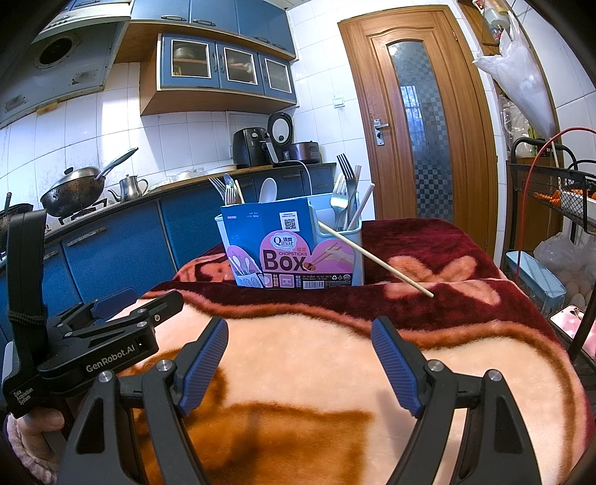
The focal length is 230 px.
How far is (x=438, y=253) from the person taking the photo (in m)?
0.311

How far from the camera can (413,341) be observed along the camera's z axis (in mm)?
166

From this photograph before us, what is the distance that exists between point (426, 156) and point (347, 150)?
0.561m

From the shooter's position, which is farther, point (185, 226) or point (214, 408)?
point (185, 226)

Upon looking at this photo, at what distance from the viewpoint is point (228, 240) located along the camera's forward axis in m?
0.305

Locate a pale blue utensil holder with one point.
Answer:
(358, 254)

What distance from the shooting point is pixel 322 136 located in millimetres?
1520

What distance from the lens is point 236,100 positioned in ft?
3.871

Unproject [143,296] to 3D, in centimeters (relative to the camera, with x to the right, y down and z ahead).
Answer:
(-28.4, 6.9, 34.6)

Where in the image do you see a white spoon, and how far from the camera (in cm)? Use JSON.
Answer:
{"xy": [268, 190], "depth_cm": 30.6}

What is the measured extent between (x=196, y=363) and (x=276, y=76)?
1823 millimetres

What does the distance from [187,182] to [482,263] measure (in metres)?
0.877

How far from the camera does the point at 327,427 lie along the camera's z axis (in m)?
0.112

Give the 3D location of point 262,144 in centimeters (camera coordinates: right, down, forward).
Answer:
(-21.7, -68.0, 123.3)

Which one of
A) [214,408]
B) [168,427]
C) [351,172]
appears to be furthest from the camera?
[351,172]

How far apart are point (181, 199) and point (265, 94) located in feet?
3.346

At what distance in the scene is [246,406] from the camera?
136mm

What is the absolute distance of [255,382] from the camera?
0.158m

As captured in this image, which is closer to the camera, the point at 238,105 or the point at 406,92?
the point at 406,92
